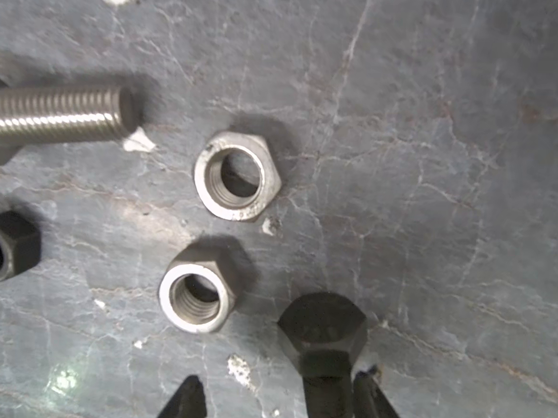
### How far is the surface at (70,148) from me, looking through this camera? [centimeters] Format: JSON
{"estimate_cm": 10.8}

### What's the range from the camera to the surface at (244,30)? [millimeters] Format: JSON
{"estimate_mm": 95}

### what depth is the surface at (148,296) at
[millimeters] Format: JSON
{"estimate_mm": 117}

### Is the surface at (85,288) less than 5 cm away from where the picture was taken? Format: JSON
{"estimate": false}

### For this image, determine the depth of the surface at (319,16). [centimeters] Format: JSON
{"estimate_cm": 9.2}

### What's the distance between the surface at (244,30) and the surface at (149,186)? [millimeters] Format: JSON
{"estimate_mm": 55}

